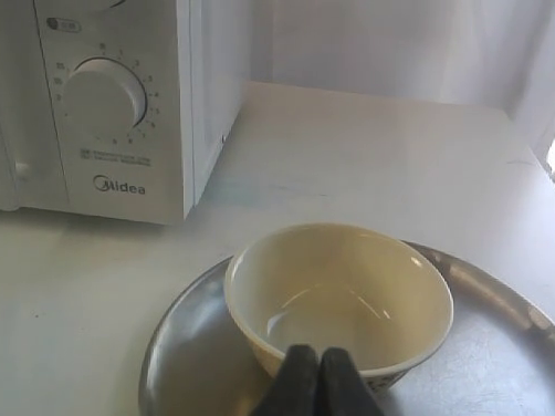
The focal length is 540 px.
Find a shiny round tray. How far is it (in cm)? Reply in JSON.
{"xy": [509, 409], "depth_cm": 32.6}
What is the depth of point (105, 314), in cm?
35.6
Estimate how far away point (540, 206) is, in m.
0.544
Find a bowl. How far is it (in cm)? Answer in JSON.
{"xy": [339, 291], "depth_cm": 37.5}
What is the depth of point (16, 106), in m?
0.343
